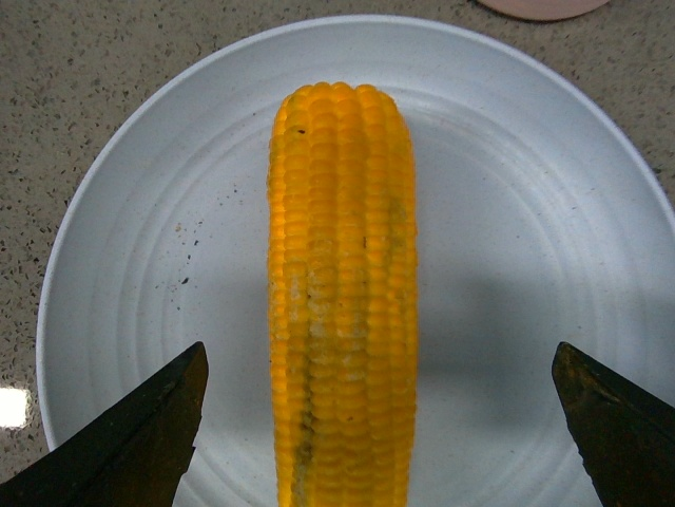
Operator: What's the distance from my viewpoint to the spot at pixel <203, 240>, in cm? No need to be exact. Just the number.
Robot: 16
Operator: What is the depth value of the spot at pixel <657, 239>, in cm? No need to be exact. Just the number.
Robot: 15
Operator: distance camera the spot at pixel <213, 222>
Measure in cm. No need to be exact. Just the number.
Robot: 16
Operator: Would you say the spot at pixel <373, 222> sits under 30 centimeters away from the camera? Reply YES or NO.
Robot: YES
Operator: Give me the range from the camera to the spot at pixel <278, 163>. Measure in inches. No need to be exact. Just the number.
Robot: 5
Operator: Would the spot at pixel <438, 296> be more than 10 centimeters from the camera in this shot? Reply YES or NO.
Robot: YES
